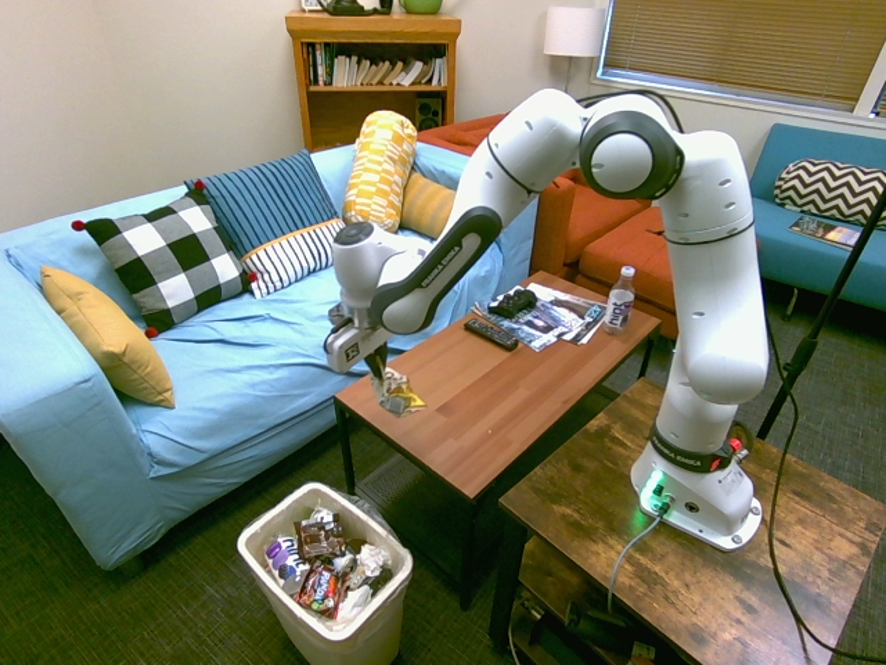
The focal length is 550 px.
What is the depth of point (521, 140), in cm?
71.2
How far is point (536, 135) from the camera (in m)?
0.704
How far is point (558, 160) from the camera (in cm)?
72.9
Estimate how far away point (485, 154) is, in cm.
74.1
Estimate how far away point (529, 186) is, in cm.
74.7
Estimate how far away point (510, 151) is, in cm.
72.0
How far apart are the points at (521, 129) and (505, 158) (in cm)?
4.0
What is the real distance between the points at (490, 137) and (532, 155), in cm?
6.5
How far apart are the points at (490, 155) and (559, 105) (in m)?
0.106
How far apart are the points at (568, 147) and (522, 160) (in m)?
0.062
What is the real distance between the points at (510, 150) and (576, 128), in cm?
9.0
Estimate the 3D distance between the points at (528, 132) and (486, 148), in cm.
6.2
